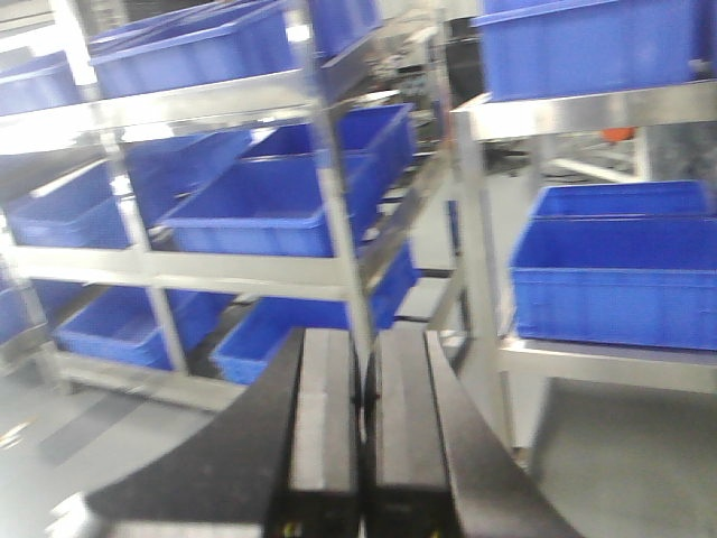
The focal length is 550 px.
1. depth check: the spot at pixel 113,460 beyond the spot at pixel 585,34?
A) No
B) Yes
B
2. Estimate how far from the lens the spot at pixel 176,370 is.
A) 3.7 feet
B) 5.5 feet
B
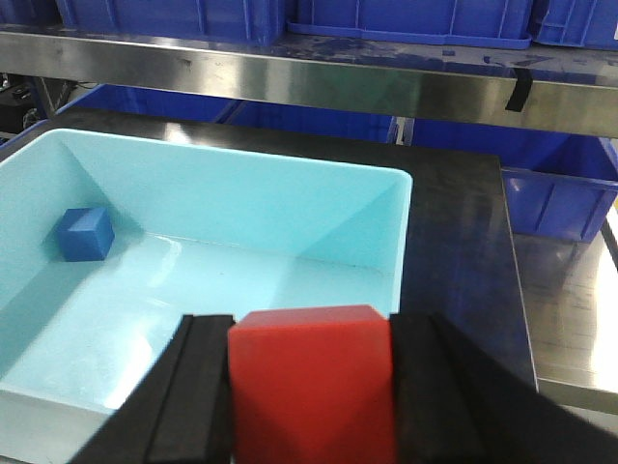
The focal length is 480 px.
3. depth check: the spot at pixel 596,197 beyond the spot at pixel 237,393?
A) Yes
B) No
A
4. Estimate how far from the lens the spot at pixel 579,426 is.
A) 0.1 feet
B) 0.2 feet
B
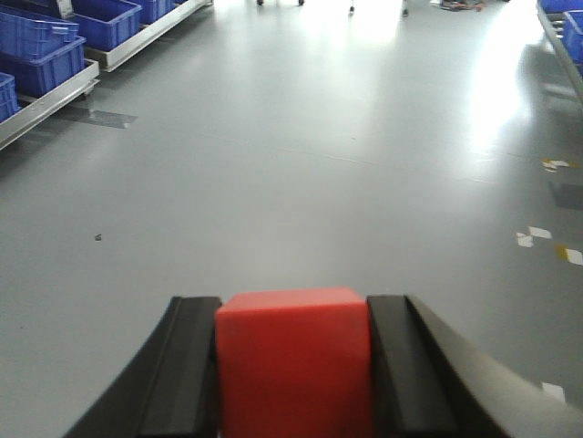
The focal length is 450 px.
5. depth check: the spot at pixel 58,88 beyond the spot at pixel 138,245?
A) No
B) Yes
B
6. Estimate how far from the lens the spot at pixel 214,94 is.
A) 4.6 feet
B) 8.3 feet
B
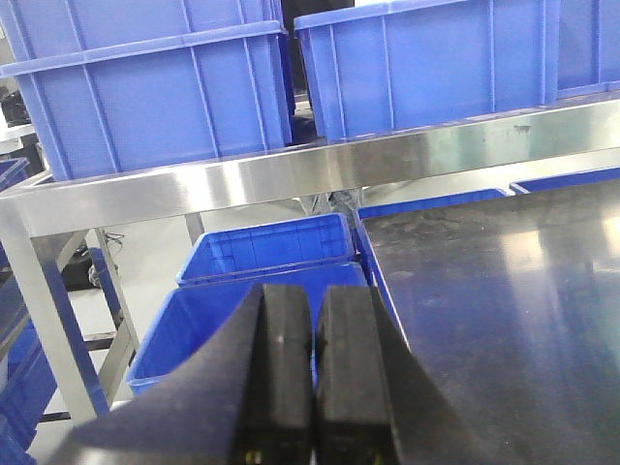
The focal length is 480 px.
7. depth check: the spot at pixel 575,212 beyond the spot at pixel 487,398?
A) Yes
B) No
A
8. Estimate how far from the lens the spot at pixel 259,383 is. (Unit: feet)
0.3 feet
